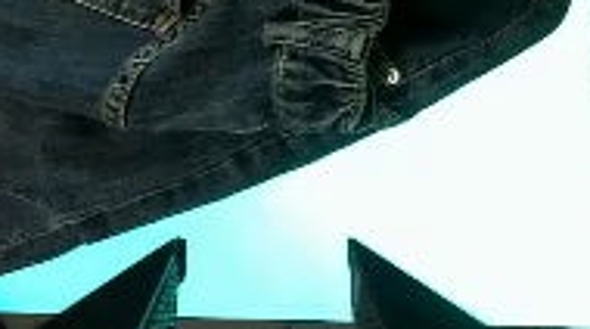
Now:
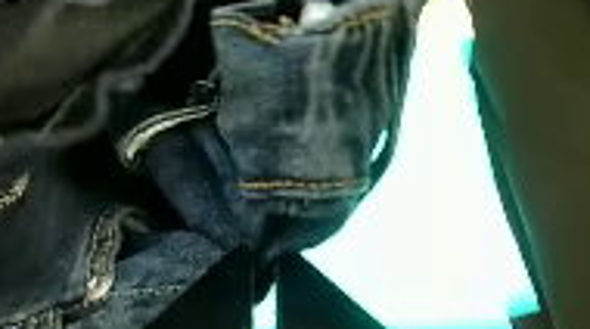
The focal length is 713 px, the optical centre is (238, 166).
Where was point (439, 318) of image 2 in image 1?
[530, 305]
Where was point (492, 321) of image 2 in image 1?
[587, 314]
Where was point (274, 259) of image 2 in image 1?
on the gripper
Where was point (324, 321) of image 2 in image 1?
on the gripper
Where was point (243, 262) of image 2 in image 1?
on the gripper
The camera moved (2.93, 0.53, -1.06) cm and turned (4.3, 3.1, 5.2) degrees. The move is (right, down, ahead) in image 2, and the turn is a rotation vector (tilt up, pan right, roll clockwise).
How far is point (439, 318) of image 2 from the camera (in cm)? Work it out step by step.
In image 1: (530, 305)
Lens distortion: small
Without the rotation = (530, 305) rotated by (-4.3, -3.1, -5.2) degrees = (504, 332)
Shift in x = 504 - 439 = 65 px
Pixels from centre = 504 - 238 = 266 px
Depth = (focal length × move right - pixels from centre × move ahead) / shift = (713 × 2.93 - 266 × (-1.06)) / 65 = (2089.09 - (-281.96)) / 65 = 2371.05 / 65 = 36.5 cm
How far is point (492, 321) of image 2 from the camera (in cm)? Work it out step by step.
In image 1: (587, 314)
Lens distortion: small
Without the rotation = (587, 314) rotated by (-4.3, -3.1, -5.2) degrees = (560, 336)
Shift in x = 560 - 492 = 68 px
Pixels from centre = 560 - 238 = 322 px
Depth = (focal length × move right - pixels from centre × move ahead) / shift = (713 × 2.93 - 322 × (-1.06)) / 68 = (2089.09 - (-341.32)) / 68 = 2430.41 / 68 = 35.7 cm
